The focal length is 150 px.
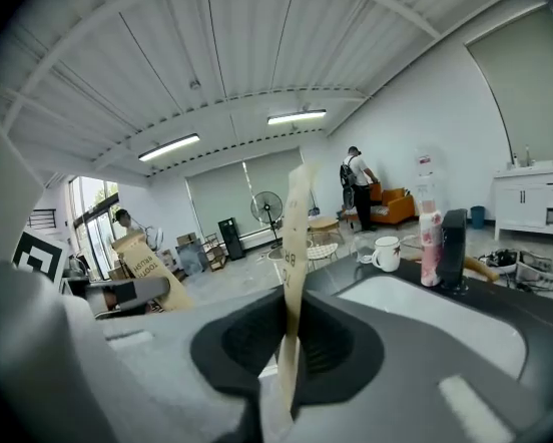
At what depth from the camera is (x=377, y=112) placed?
2364mm

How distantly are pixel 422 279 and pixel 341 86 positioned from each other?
3.45m

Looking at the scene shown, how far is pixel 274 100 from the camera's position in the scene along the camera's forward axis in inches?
84.48

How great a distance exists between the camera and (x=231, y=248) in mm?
3743

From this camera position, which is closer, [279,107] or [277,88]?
[277,88]

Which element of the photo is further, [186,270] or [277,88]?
[186,270]

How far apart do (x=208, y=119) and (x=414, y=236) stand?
3.77 m

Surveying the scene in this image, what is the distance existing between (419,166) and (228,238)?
4.17 meters

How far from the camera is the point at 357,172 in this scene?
2.60 m

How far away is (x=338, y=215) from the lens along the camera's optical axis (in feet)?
15.10

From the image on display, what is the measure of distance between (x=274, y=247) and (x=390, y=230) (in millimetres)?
2626

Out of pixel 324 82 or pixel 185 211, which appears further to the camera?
pixel 185 211

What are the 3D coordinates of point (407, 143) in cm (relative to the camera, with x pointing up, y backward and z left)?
(145.6, -202.0, -240.6)

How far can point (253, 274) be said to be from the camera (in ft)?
8.62

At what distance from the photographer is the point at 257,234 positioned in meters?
4.21

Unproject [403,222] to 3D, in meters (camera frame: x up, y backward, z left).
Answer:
(-0.026, -2.455, -2.547)

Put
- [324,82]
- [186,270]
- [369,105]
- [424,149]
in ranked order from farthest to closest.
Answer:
[186,270] > [369,105] > [324,82] > [424,149]

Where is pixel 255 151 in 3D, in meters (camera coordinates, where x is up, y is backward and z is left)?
(1.993, -4.113, 0.615)

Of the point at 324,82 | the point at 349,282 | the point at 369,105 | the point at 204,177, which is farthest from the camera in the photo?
the point at 204,177

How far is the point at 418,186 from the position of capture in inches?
71.04

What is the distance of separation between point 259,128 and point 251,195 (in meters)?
1.82

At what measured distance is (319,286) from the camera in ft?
1.60

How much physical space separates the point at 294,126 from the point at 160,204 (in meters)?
4.07
